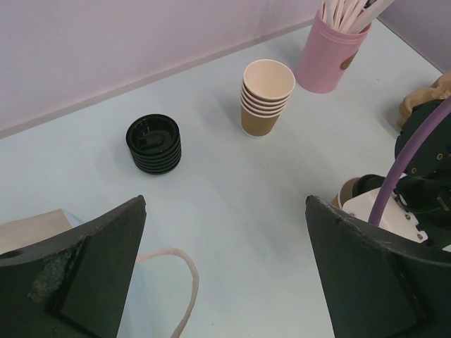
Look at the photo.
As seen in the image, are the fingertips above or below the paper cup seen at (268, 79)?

Below.

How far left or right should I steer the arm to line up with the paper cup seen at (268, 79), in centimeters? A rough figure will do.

Right 8 cm.

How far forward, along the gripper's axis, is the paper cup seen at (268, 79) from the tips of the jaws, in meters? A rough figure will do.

0.37 m.

